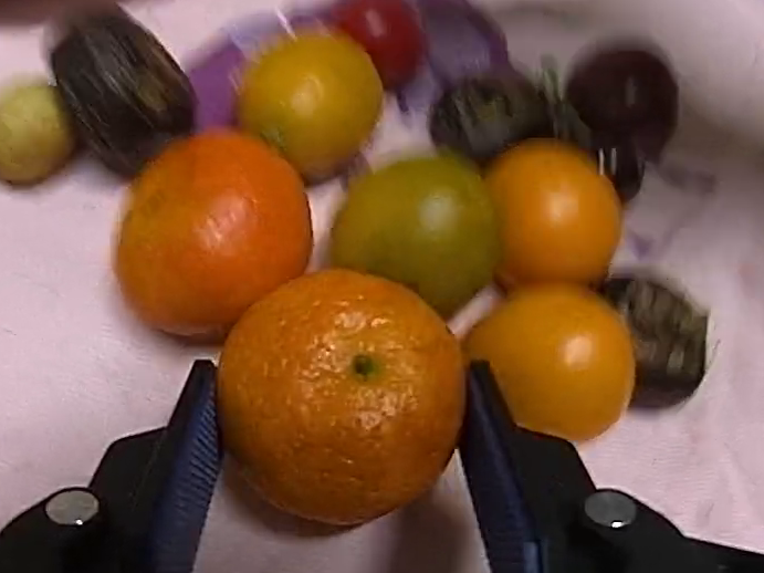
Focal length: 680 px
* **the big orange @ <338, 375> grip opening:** 41 mm
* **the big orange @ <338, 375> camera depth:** 103 mm
